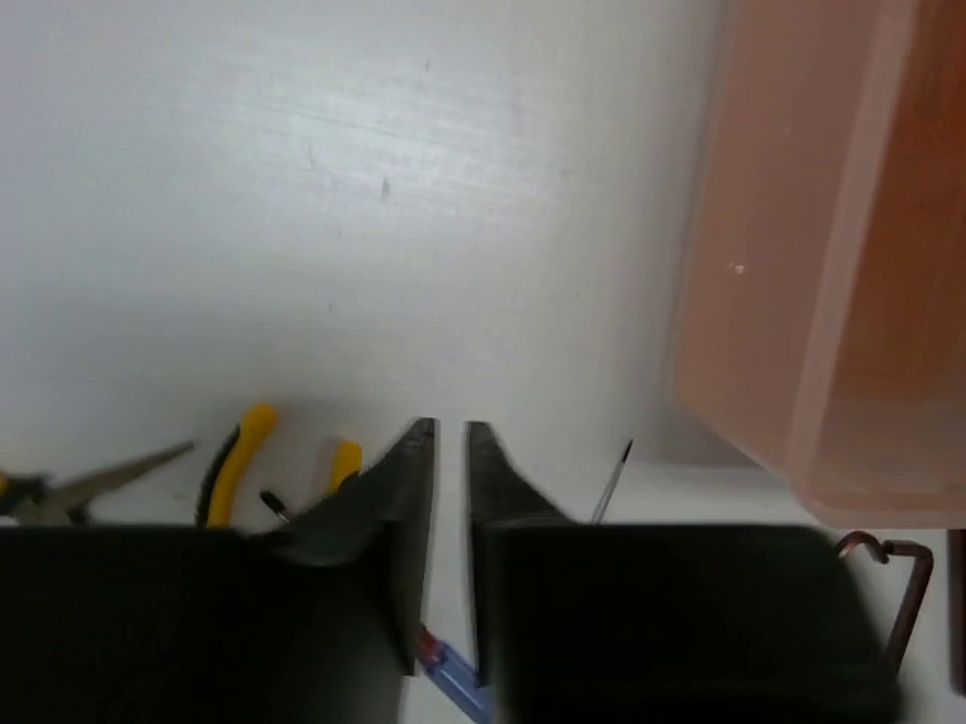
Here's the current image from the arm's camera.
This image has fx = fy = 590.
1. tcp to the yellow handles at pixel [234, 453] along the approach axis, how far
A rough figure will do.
4 cm
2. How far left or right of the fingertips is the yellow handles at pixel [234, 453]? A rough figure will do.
left: 9 cm
